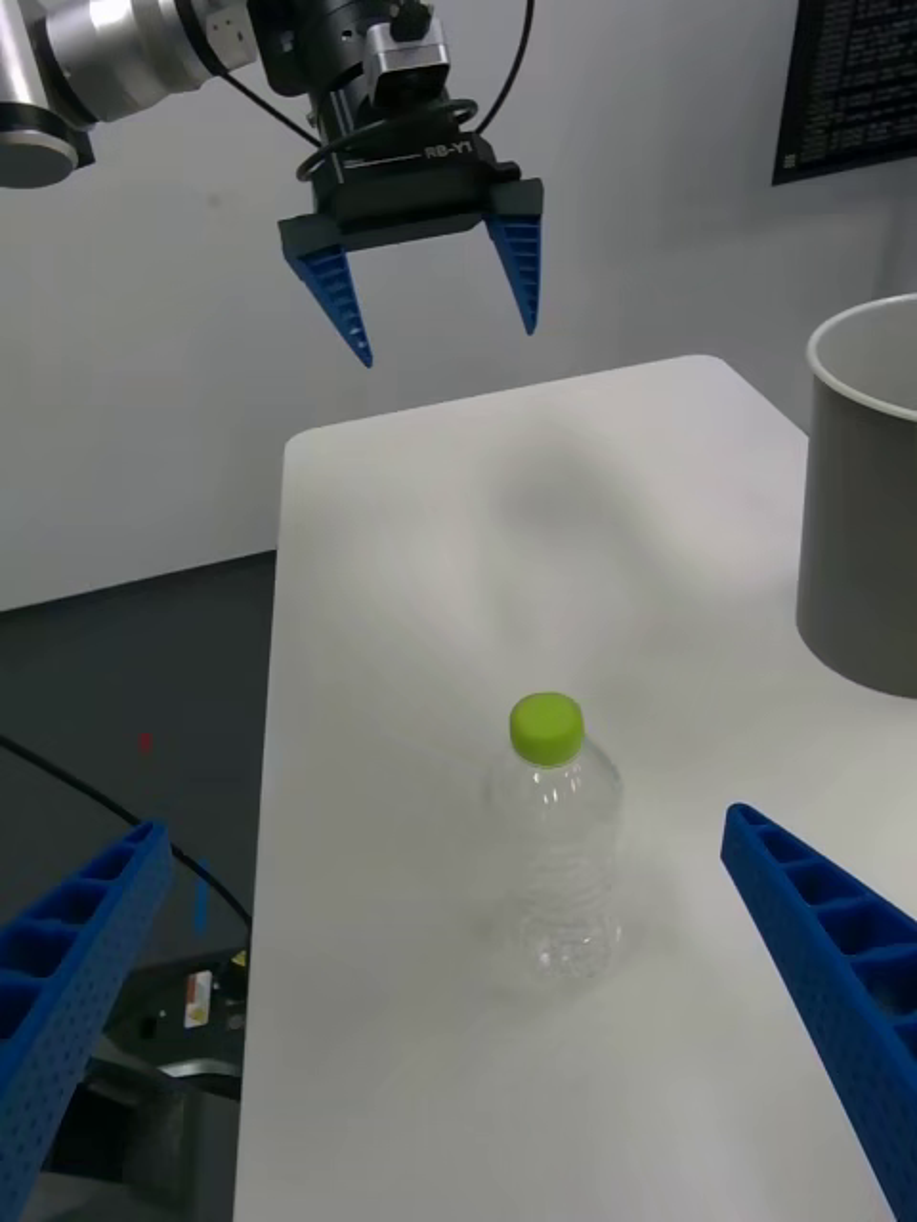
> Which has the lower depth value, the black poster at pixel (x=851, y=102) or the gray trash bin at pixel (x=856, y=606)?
The gray trash bin.
